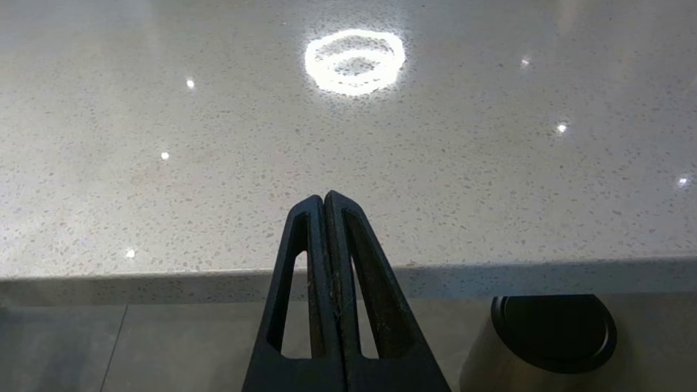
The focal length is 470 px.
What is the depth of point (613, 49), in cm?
43.5
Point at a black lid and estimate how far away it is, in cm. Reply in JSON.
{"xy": [556, 330], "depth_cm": 81.5}
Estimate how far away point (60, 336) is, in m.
1.249
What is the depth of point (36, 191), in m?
0.391
